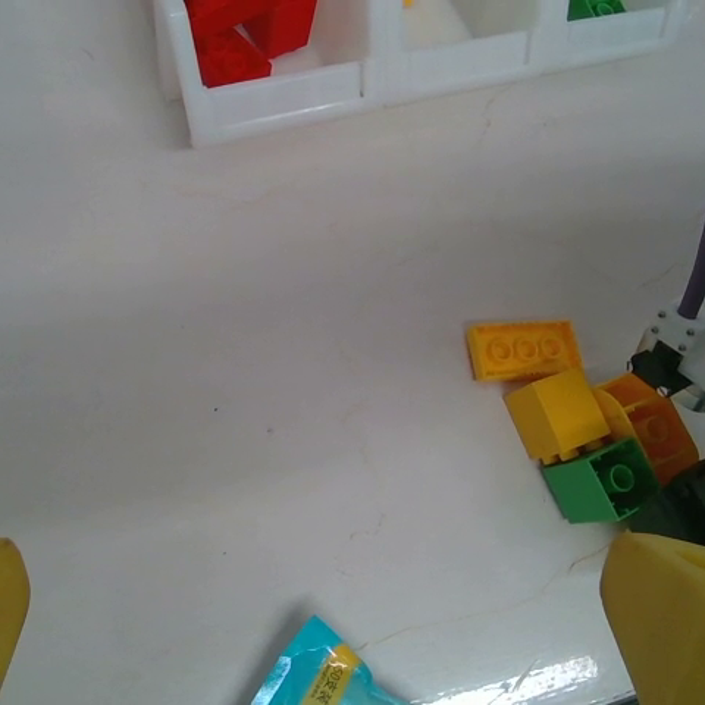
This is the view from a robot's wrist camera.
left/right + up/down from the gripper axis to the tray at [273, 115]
Go 0.02 m left and 0.05 m up.
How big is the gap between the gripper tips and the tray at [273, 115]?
Distance is 0.28 m.
